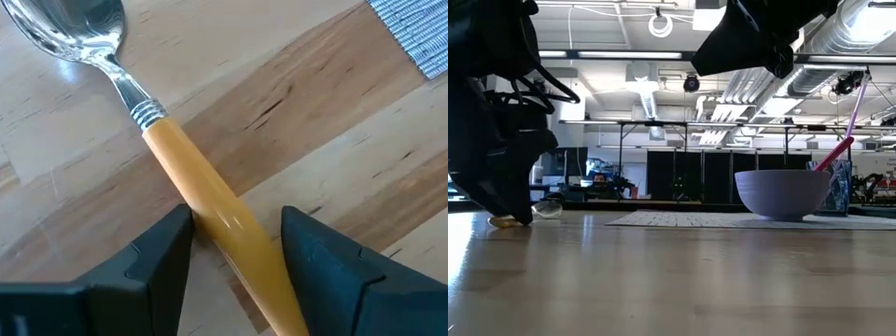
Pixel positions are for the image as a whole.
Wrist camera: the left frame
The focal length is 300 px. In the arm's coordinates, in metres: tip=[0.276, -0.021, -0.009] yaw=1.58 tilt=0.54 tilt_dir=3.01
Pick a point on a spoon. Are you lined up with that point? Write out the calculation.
Spoon: pixel (70, 22)
Going straight down, the gripper lands at: (240, 223)
Offset right in the image ≈ -0.062 m
Offset up in the image ≈ 0.073 m
Image right, in the arm's axes = (cos(yaw), sin(yaw)) = (cos(1.58), sin(1.58)) = (-0.009, 1.000)
Image up, in the arm's axes = (-sin(yaw), cos(yaw)) = (-1.000, -0.009)
Move = offset right × image right + offset up × image up = -0.062 × (-0.009, 1.000) + 0.073 × (-1.000, -0.009) = (-0.072, -0.063) m
Target = tip + move = (0.276, -0.021) + (-0.072, -0.063) = (0.204, -0.084) m
Distance to move = √((-0.072)² + (-0.063)²) = 0.096 m
Lined up (within 0.02 m)? 0.096 ≥ 0.02, so no
